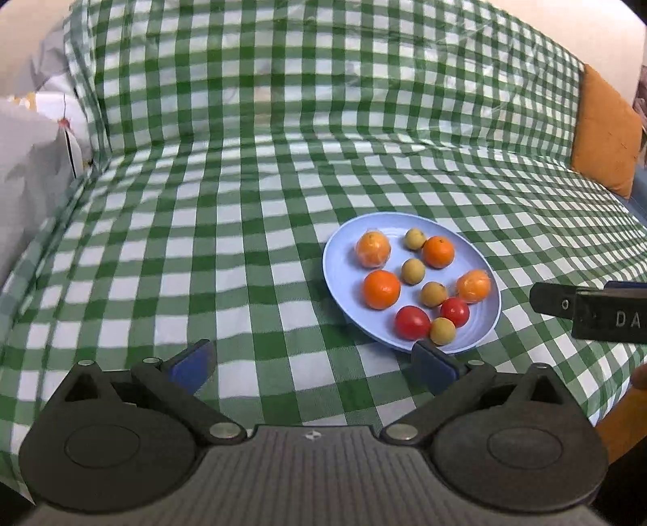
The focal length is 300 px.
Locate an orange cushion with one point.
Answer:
(605, 134)

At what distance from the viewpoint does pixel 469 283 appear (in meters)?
0.292

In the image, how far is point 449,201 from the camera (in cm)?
45.4

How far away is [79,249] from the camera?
0.308m

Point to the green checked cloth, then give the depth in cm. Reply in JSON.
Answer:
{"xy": [243, 202], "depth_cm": 40.5}

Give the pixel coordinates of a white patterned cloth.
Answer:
(32, 154)

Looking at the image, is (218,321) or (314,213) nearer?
(218,321)

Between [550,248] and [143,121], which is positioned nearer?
[550,248]

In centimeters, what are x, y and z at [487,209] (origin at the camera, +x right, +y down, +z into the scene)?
(29.7, -10.5, 45.2)

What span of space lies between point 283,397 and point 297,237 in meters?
0.201

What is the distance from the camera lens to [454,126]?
2.068ft

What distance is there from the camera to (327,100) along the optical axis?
549 mm

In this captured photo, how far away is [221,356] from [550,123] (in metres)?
1.074

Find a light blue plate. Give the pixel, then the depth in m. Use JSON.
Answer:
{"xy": [484, 318], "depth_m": 0.276}

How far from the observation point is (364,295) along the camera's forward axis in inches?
11.38

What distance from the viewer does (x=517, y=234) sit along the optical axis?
419 mm

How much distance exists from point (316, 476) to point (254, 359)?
209 mm

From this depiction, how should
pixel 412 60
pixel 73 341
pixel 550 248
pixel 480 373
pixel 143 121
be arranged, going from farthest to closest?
pixel 412 60 > pixel 143 121 > pixel 550 248 > pixel 73 341 > pixel 480 373

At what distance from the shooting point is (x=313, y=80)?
0.522 m

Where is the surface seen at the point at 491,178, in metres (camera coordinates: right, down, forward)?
(0.382, -0.197, 0.548)

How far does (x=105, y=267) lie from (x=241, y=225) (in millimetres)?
183
